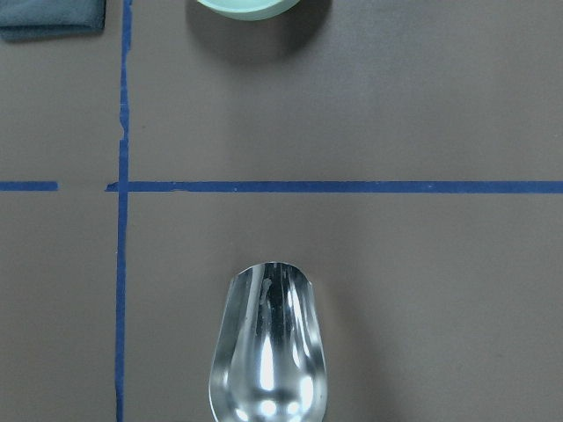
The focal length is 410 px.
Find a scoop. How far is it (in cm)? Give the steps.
Location: (268, 373)
Opposite edges: (217, 341), (320, 341)
Apparent span = 320 - 217 = 103 px
Physical span ≈ 8.8 cm
Depth = focal length · physical span / apparent span = 410 · 8.8 / 103 = 35.0 cm
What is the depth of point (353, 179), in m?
0.356
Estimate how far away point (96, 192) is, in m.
0.399
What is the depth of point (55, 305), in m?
0.406
